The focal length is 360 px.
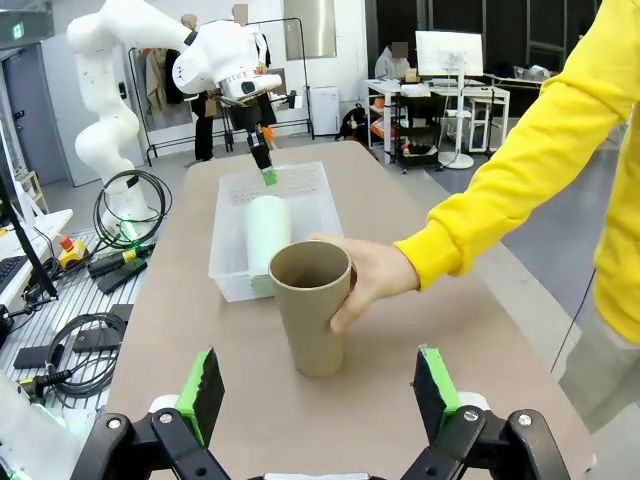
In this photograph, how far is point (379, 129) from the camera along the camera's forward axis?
3408 mm

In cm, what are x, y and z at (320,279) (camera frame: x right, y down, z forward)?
(-0.2, 3.1, 42.3)

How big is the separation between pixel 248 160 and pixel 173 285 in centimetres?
63.2

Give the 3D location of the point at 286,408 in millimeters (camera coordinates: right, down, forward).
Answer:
(-43, 188, 409)

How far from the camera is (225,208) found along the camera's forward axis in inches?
26.88

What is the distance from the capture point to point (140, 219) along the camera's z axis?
1.036 metres

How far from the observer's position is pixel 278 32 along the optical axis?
366.2 centimetres

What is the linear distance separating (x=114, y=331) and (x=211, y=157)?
3.317m

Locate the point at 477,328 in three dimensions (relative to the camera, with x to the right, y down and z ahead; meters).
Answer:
(0.224, 0.110, 0.485)

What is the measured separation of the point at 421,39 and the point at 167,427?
335.4 centimetres

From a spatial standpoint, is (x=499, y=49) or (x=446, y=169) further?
(x=499, y=49)

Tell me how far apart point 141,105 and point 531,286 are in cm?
423.9

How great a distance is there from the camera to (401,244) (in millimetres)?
400

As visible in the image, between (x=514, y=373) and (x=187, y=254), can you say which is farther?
(x=187, y=254)

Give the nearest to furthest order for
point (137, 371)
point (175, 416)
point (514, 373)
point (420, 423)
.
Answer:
point (175, 416)
point (420, 423)
point (514, 373)
point (137, 371)

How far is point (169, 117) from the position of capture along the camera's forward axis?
3908 mm

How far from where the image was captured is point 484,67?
4152 mm

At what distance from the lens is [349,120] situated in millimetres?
3789

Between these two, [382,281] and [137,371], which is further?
[137,371]

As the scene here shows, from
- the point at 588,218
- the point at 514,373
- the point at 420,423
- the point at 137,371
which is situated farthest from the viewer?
the point at 588,218

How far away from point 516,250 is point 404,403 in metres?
2.030

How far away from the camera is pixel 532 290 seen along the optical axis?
1745 mm

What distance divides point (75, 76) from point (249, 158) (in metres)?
4.033
